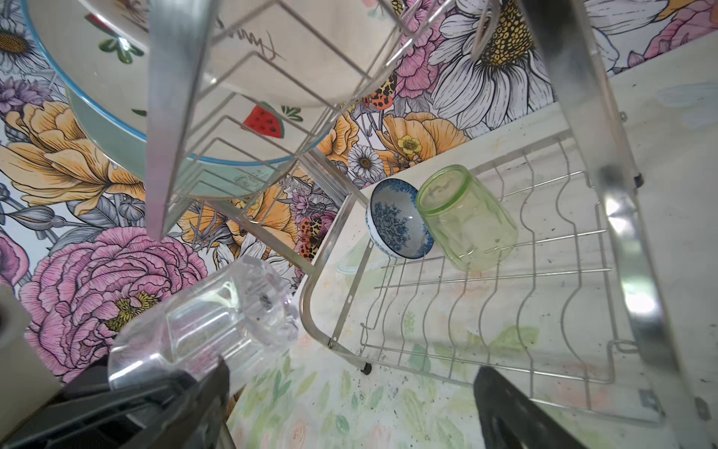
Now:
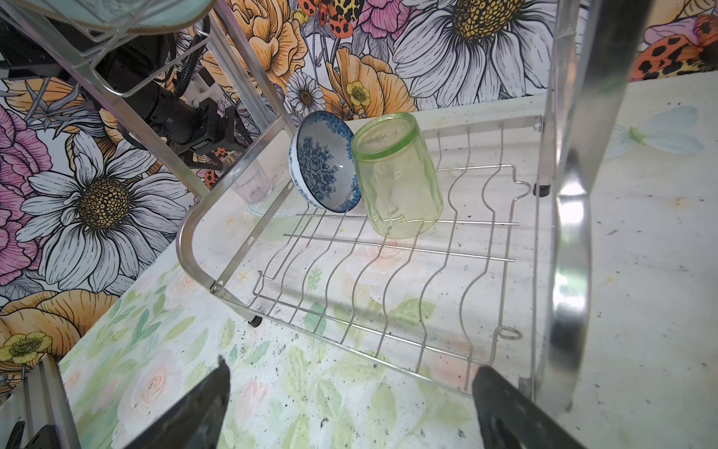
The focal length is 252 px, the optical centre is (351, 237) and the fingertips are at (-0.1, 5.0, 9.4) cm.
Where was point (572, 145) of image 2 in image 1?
[605, 164]
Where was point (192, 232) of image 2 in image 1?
[309, 301]
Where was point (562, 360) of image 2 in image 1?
[662, 364]
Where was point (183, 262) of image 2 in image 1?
[306, 326]
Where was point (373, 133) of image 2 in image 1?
[432, 187]
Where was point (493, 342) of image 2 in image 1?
[608, 358]
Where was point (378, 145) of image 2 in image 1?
[440, 198]
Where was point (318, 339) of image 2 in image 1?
[426, 379]
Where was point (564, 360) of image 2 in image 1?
[665, 364]
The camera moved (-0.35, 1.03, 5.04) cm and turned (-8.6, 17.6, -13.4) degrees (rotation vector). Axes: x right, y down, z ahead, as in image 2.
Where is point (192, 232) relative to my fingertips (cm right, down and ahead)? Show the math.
Match in image 1: (309, 301)
Lens distortion: small, but non-square pixels can throw off triangulation
Depth by eye ~ 26.7 cm
Right of the camera = (x - centre x) * depth / focal length = (192 - 351) * 26.7 / 252 = -16.8 cm
Down from the camera = (y - centre y) * depth / focal length = (232 - 237) * 26.7 / 252 = -0.5 cm
From the fingertips = (right, down, depth) - fingertips = (-16.8, -0.5, 26.7) - (-0.1, 5.0, 9.4) = (-16.7, -5.5, 17.3) cm
Is that point where the fingertips would close? no
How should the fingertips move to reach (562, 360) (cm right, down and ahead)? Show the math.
Match in image 1: (662, 364)
Lens distortion: small
With the camera's turn undone = (662, 364) rotated by (8.6, -17.6, 13.4) degrees = (485, 338)
Disparity in x = 485 - 562 = -77 px
Pixels from centre = 485 - 351 = 134 px
Depth = (focal length * move right - pixels from centre * move ahead) / disparity = (252 * (-0.35) - 134 * 5.04) / (-77) = (-88.2 - 675.36) / (-77) = -763.56 / (-77) = 9.9 cm
Right of the camera ~ 8.3 cm
Down from the camera ~ 4.5 cm
From the fingertips = (right, down, depth) - fingertips = (8.3, 4.5, 9.9) - (-0.1, 5.0, 9.4) = (8.4, -0.5, 0.5) cm
Is that point where the fingertips would close? no
